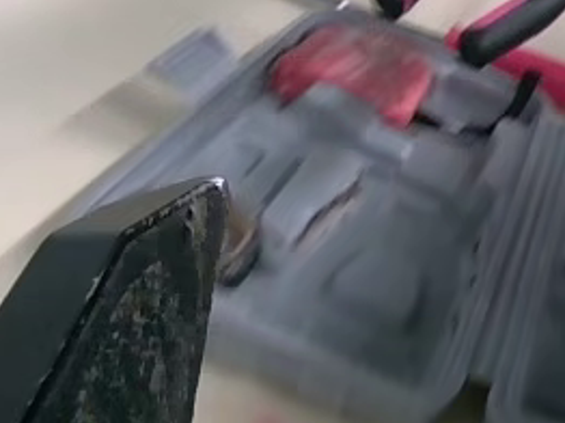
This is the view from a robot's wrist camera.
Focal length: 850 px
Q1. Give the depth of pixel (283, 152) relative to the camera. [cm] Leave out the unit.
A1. 31.2

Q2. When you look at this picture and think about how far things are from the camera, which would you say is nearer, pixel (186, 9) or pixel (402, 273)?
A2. pixel (402, 273)

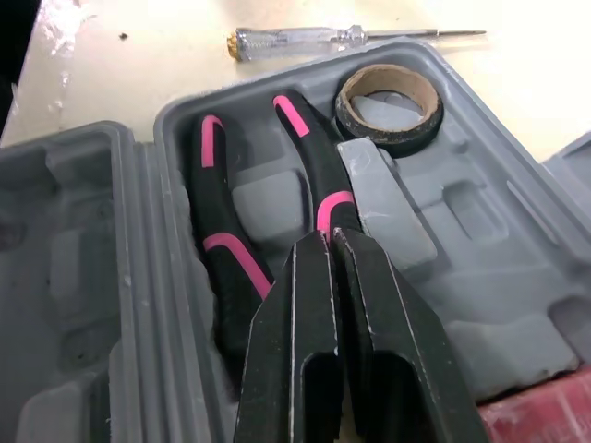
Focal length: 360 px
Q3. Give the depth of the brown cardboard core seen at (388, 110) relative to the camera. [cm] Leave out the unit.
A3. 14.4

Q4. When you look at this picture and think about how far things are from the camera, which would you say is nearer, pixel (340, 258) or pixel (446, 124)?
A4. pixel (340, 258)

